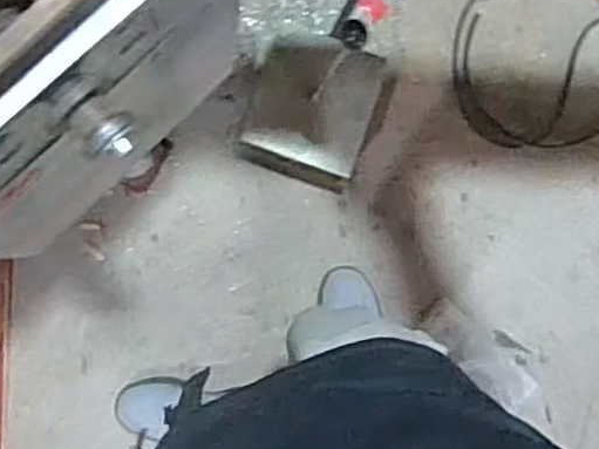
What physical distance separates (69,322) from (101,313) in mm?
58

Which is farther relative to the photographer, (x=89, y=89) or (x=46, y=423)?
(x=46, y=423)

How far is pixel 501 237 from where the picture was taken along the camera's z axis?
1540 mm

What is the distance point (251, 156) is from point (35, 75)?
883 millimetres

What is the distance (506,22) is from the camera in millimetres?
1537

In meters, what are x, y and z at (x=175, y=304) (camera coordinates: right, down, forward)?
(-0.224, 0.145, 1.462)

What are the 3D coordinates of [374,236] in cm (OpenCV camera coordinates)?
(14.0, 2.3, 150.6)

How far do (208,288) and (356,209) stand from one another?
311 millimetres

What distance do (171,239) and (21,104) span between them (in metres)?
0.856

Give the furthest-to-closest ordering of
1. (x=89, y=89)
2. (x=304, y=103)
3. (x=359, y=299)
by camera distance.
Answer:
1. (x=359, y=299)
2. (x=304, y=103)
3. (x=89, y=89)

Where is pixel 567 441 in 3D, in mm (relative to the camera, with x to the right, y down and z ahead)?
(521, 421, 1541)

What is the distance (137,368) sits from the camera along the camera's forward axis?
1.453m

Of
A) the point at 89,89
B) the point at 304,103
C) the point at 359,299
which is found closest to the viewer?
the point at 89,89

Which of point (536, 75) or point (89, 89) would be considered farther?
point (536, 75)

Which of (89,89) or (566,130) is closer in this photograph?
(89,89)

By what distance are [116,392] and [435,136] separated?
751 mm

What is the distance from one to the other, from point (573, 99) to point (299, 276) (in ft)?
2.047

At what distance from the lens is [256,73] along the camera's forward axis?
1.524m

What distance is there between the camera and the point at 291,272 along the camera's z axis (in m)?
1.490

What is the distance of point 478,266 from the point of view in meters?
1.537

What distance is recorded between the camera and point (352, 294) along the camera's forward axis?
149.1 cm

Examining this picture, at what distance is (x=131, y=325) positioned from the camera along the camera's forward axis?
1.453 m

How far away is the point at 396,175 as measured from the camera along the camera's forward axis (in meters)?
1.515
